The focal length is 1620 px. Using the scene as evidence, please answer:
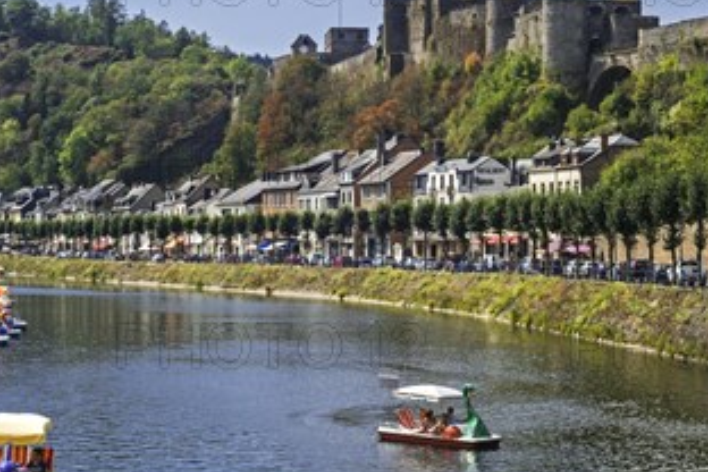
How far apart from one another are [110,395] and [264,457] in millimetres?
15484

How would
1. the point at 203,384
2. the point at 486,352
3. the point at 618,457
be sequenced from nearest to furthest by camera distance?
1. the point at 618,457
2. the point at 203,384
3. the point at 486,352

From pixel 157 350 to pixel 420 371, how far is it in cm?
1750

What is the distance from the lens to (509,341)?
77230 mm

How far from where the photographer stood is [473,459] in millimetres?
42785

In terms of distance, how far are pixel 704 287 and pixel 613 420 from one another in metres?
22.3

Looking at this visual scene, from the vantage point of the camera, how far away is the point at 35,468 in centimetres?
3518

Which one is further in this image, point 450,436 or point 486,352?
point 486,352

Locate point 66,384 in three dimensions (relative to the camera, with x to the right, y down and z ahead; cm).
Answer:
(-1081, 560, 6105)

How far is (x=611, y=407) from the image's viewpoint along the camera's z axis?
51488 mm

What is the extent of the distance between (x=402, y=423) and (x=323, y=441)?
2328 millimetres

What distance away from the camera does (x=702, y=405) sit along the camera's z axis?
51328mm

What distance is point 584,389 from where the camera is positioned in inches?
2226

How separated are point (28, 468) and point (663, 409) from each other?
22.9 metres

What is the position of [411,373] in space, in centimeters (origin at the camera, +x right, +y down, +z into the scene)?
(221, 525, 6215)

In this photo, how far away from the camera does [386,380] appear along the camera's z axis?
5313 cm

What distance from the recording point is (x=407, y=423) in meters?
45.9

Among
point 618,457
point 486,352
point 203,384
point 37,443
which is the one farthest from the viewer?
point 486,352

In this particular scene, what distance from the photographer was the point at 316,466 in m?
41.2

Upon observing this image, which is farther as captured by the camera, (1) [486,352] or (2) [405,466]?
(1) [486,352]

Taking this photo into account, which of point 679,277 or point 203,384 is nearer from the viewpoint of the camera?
point 203,384

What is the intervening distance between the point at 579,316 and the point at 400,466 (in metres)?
39.1

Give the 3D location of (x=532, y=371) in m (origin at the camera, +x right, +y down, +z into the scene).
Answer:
(6.89, 5.23, 62.91)
